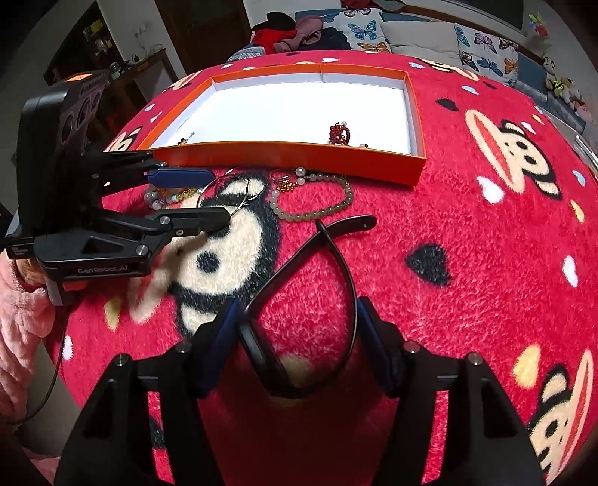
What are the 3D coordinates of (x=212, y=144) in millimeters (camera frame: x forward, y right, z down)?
(172, -74, -85)

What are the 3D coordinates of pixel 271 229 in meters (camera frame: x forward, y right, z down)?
(0.157, -0.019, -0.010)

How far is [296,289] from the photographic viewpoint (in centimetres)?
13.3

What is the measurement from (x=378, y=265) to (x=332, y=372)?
6.8cm

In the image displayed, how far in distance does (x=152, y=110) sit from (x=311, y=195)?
1.529 ft

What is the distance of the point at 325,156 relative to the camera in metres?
0.156

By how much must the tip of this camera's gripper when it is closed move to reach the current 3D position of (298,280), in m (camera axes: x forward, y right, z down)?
(0.007, -0.002, -0.015)

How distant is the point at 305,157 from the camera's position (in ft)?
0.538

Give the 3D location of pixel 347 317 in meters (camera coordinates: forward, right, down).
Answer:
(0.121, 0.027, 0.041)

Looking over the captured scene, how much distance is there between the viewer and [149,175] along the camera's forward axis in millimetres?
152

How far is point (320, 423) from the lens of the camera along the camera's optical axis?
0.094 metres

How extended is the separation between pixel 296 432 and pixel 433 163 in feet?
0.740

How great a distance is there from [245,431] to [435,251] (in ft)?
0.535

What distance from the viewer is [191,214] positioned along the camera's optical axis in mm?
140

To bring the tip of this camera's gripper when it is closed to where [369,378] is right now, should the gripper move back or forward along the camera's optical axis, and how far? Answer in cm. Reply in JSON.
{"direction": "back", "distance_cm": 2.7}

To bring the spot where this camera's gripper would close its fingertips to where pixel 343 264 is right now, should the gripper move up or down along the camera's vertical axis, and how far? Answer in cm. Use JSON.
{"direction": "up", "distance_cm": 2.4}

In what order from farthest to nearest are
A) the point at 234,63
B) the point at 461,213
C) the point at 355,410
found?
the point at 234,63 → the point at 461,213 → the point at 355,410

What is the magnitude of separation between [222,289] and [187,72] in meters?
2.745

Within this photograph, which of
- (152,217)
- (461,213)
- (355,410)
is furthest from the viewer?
(461,213)

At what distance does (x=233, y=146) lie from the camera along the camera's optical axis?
170mm

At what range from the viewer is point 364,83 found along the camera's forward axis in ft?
0.797

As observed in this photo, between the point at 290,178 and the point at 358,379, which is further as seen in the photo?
the point at 290,178

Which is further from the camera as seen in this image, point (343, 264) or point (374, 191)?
point (374, 191)

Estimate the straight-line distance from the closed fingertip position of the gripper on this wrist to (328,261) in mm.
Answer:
32

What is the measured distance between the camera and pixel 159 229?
11.8 centimetres

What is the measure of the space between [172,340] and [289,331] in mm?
82

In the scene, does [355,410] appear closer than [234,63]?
Yes
